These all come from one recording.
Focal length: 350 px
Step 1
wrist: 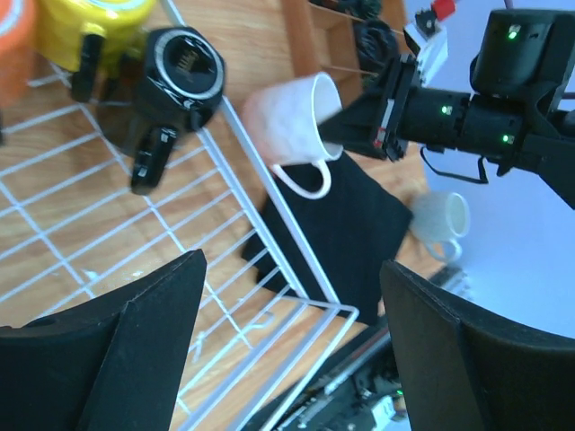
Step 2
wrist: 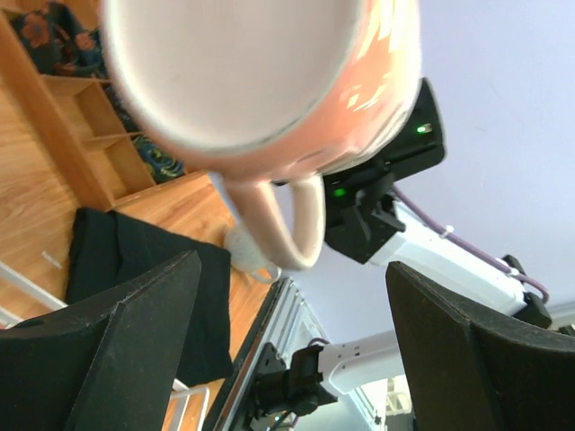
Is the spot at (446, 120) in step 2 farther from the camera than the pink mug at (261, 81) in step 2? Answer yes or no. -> Yes
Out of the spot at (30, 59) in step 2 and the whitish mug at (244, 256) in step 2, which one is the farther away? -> whitish mug at (244, 256) in step 2
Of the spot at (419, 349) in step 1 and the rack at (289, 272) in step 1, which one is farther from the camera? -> rack at (289, 272) in step 1
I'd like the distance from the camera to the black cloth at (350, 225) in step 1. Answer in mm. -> 521
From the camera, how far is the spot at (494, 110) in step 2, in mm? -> 615
